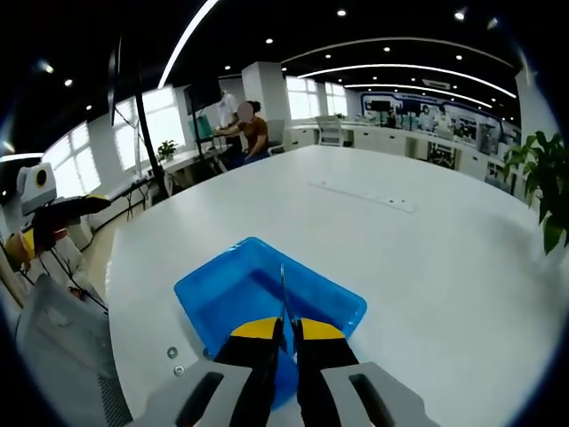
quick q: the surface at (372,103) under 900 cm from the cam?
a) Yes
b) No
a) Yes
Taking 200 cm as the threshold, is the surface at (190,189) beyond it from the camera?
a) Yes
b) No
b) No
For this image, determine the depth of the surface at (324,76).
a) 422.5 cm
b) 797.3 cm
a) 422.5 cm
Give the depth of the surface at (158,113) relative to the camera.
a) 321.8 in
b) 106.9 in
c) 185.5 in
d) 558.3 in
b) 106.9 in
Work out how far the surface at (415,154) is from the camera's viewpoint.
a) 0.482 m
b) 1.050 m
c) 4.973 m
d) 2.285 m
d) 2.285 m
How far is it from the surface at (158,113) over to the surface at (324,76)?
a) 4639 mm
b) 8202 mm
a) 4639 mm
